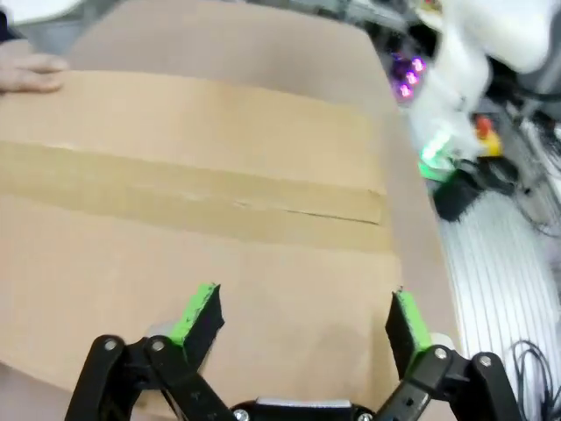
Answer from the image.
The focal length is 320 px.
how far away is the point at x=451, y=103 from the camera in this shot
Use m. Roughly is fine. 0.51 m
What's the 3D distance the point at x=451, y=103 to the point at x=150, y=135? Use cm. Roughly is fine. 53 cm
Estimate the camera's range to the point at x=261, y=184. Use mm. 202 mm
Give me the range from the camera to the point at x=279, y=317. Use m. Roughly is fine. 0.16 m
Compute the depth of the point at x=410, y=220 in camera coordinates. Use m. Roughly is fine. 0.35 m
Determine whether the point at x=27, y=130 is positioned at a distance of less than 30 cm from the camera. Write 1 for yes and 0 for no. 1
